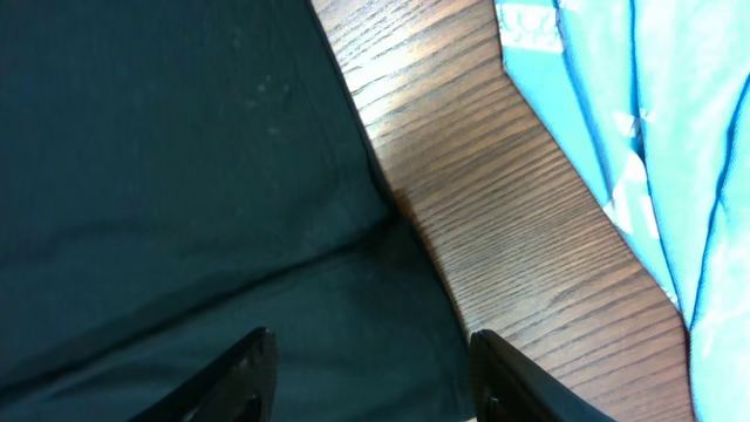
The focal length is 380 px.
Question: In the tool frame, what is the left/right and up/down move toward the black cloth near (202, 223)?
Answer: 4.0 inches to the left; 1.2 inches down

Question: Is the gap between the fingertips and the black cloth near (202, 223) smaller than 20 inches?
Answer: yes

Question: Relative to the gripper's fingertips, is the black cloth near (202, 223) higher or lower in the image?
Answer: higher

